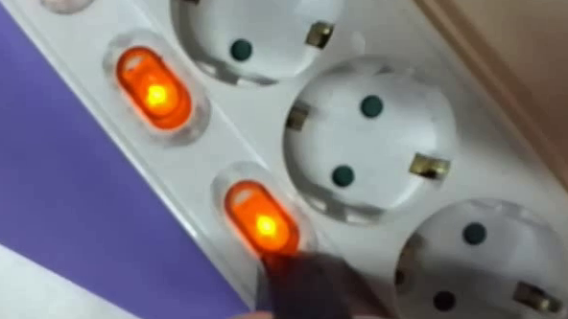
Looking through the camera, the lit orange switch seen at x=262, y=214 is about 17 cm away.
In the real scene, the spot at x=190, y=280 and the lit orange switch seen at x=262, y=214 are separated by 5 cm, point to point.
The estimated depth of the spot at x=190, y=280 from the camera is 21 cm.
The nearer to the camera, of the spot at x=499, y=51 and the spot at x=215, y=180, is the spot at x=215, y=180.
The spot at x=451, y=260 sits 19 cm from the camera.
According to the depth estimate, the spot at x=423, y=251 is 18 cm from the camera.
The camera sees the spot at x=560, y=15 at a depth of 21 cm.
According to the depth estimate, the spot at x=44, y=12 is 17 cm from the camera.
